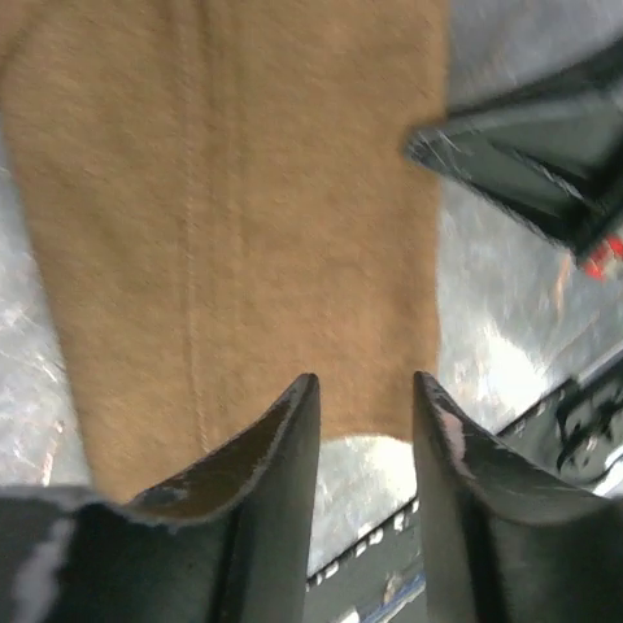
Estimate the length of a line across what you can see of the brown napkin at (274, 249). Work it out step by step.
Actual span ≈ 16.3 cm
Endpoints: (35, 249), (435, 249)
Span in the image = 435 - 35 = 400 px
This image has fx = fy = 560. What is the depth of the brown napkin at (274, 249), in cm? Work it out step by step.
Depth = focal length * actual span / span in the image = 560 * 16.3 / 400 = 22.8 cm
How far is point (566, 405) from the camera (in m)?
0.392
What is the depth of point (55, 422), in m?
0.231
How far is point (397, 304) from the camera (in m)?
0.267
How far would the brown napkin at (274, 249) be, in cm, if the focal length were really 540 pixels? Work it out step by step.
Depth = focal length * actual span / span in the image = 540 * 16.3 / 400 = 22.0 cm
